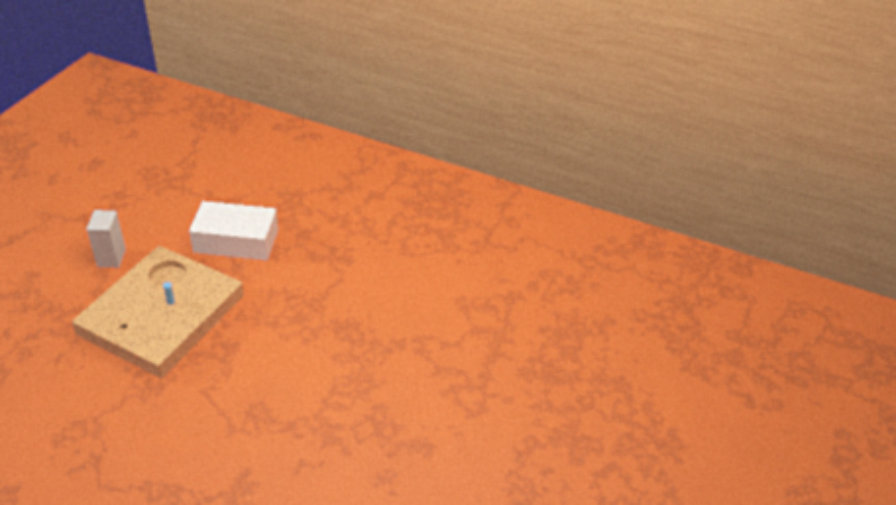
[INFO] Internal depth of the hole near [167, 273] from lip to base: 0.9 cm
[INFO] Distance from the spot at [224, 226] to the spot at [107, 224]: 12.1 cm
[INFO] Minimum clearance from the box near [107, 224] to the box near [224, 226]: 7.5 cm
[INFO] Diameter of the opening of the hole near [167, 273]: 4.0 cm
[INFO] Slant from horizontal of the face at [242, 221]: 0°
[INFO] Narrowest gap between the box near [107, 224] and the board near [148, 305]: 2.9 cm
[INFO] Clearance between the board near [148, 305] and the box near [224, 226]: 2.5 cm
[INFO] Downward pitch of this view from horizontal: 42°
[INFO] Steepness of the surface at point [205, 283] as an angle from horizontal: 0°
